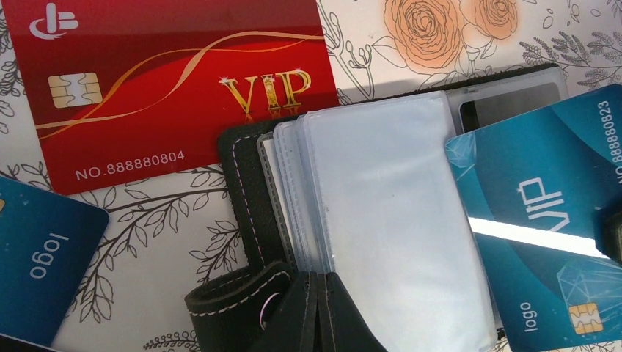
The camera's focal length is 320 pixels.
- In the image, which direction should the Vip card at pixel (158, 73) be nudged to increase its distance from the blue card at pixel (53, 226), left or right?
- right
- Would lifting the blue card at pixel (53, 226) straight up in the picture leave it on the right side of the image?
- no
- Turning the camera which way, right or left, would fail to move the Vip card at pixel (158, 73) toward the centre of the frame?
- right
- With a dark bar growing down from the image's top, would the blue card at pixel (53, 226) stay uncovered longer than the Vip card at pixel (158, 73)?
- yes
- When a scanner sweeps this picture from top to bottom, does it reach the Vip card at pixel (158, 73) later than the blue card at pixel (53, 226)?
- no
